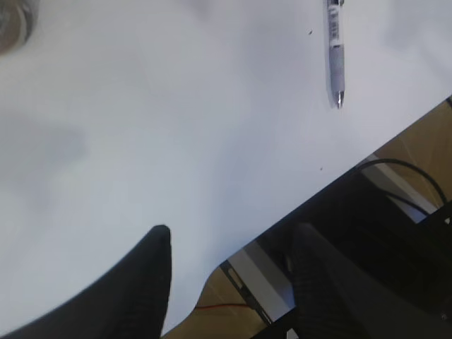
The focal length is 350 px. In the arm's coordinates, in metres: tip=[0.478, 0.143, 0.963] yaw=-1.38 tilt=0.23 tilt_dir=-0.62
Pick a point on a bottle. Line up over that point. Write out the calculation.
Bottle: pixel (18, 13)
Going straight down, the gripper lands at: (193, 149)
Offset right in the picture ≈ -0.117 m
Offset up in the picture ≈ 0.099 m
Picture right, in the arm's axes = (cos(yaw), sin(yaw)) = (cos(-1.38), sin(-1.38)) = (0.190, -0.982)
Picture up, in the arm's axes = (-sin(yaw), cos(yaw)) = (0.982, 0.190)
Move = offset right × picture right + offset up × picture up = -0.117 × (0.190, -0.982) + 0.099 × (0.982, 0.190) = (0.075, 0.134) m
New position = tip + move = (0.478, 0.143) + (0.075, 0.134) = (0.553, 0.277) m
Length of the move = √(0.075² + 0.134²) = 0.154 m
Lined up already (within 0.02 m)? 0.154 ≥ 0.02, so no
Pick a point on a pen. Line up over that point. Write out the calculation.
Pen: pixel (337, 91)
Going straight down, the gripper lands at: (193, 149)
Offset right in the picture ≈ 0.127 m
Offset up in the picture ≈ 0.050 m
Picture right, in the arm's axes = (cos(yaw), sin(yaw)) = (cos(-1.38), sin(-1.38)) = (0.190, -0.982)
Picture up, in the arm's axes = (-sin(yaw), cos(yaw)) = (0.982, 0.190)
Move = offset right × picture right + offset up × picture up = 0.127 × (0.190, -0.982) + 0.050 × (0.982, 0.190) = (0.073, -0.115) m
New position = tip + move = (0.478, 0.143) + (0.073, -0.115) = (0.551, 0.028) m
Length of the move = √(0.073² + (-0.115)²) = 0.136 m
Lined up already (within 0.02 m)? 0.136 ≥ 0.02, so no
